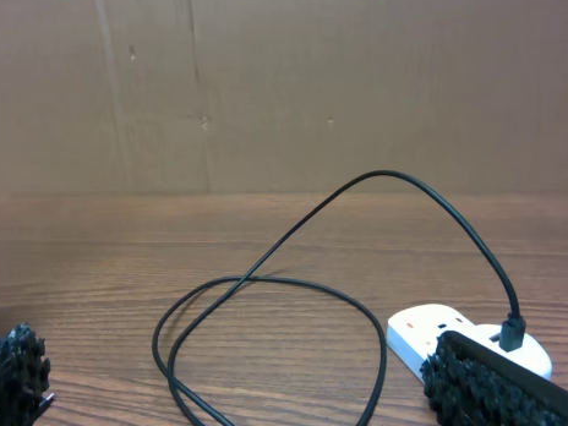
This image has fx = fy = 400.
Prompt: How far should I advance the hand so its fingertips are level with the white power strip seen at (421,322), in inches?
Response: 6.9 in forward.

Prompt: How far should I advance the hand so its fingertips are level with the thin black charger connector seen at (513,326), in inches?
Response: 4.4 in forward.

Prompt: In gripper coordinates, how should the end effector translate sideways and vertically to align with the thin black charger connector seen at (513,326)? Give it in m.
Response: Move the gripper 0.160 m to the right and 0.092 m down.

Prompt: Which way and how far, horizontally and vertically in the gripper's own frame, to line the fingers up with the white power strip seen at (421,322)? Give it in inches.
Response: The in-plane displacement from the gripper axis to the white power strip seen at (421,322) amounts to 5.6 in to the right and 5.7 in down.

